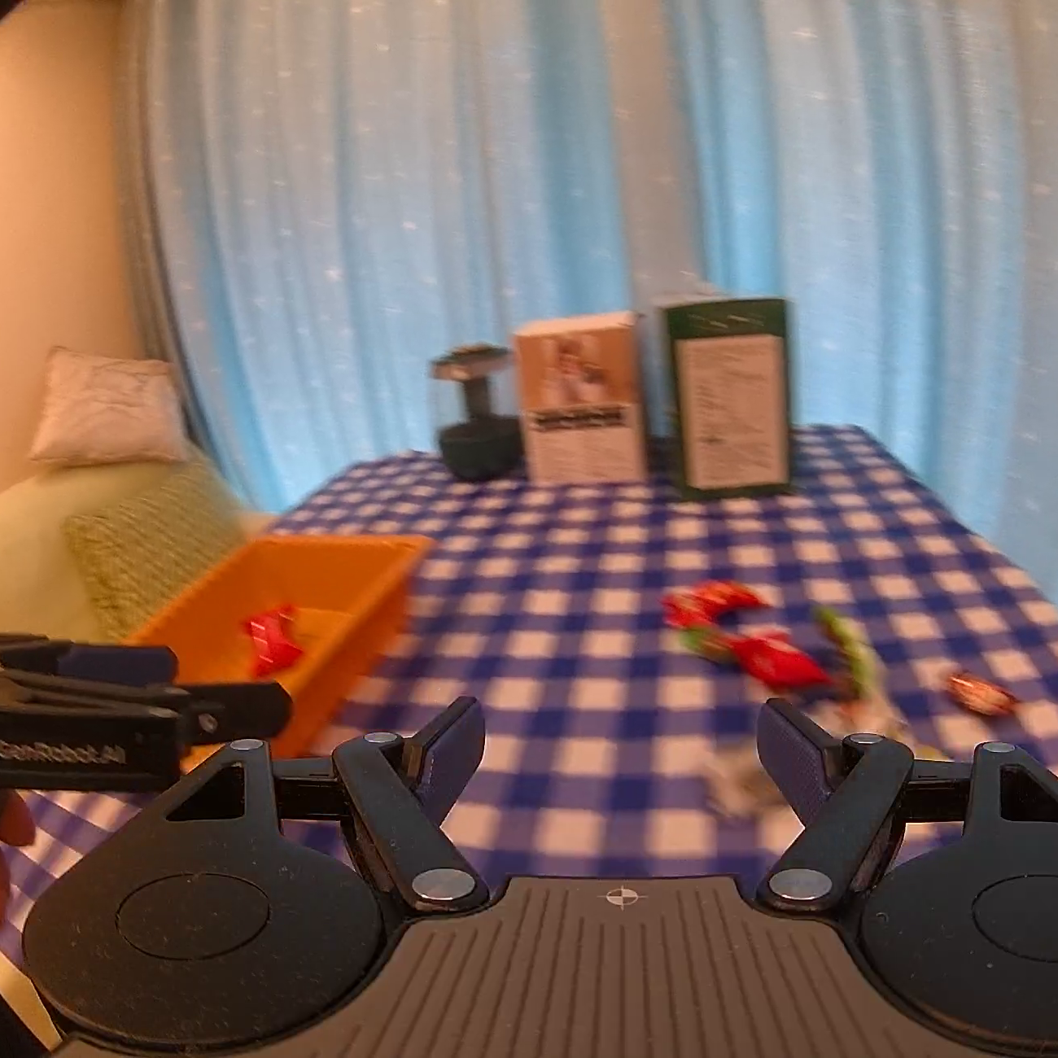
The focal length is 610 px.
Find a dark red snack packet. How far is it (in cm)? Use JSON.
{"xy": [769, 659], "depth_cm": 35.6}
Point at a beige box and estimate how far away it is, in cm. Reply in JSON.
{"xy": [579, 373], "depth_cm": 64.6}
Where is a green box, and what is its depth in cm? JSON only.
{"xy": [728, 351], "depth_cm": 54.4}
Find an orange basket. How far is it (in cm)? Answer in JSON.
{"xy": [344, 585], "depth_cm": 48.9}
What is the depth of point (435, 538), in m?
0.61
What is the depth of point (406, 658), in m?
0.43
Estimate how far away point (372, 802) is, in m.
0.07
